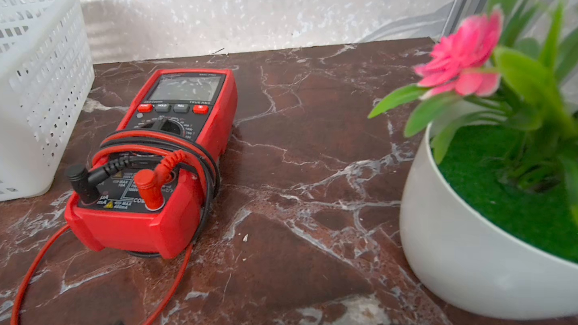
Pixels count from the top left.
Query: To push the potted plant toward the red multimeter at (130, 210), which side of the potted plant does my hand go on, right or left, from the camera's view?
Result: right
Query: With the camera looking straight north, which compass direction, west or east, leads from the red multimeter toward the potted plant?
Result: east
